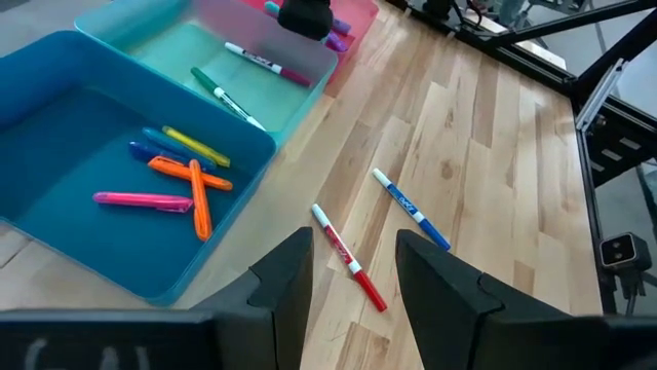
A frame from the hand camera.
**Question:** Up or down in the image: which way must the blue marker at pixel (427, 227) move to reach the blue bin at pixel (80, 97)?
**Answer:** Up

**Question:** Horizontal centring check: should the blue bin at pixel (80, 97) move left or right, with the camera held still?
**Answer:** Right

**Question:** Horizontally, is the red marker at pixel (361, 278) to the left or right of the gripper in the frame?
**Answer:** Right

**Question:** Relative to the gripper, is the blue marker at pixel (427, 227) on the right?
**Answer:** Yes

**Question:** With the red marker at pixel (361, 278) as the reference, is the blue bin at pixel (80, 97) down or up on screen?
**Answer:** Up

